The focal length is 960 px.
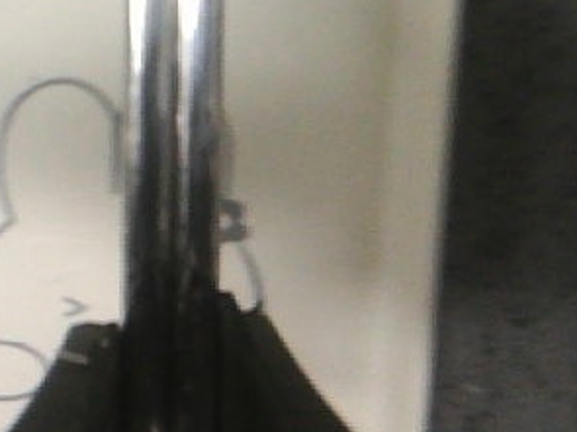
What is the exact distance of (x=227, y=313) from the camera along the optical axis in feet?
0.375

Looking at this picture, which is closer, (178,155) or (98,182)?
(178,155)

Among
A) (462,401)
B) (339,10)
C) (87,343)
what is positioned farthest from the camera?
(462,401)

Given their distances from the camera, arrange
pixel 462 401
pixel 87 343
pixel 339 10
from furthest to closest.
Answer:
pixel 462 401, pixel 339 10, pixel 87 343

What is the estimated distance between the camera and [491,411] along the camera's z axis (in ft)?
0.700

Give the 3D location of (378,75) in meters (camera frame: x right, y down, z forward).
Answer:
(0.018, -0.028, 0.192)

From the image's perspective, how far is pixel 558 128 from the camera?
0.199 metres

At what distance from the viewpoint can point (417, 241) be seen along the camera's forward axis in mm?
201

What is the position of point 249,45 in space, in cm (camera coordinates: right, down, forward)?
(-0.8, -3.4, 18.9)

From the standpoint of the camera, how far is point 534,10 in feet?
0.631

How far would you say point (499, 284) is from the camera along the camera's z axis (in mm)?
206

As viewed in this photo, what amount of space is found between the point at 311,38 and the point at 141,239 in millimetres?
92

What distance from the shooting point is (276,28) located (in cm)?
18.8

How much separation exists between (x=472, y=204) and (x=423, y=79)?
0.028 metres

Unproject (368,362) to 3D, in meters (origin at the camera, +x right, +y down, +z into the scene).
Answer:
(0.016, 0.030, 0.207)

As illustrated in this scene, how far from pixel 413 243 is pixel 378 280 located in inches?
0.41

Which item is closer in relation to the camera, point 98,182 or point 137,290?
point 137,290

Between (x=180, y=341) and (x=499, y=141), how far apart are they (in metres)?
0.110

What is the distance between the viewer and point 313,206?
0.198 metres

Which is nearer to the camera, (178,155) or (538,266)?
(178,155)

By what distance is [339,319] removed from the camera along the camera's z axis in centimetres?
20.4
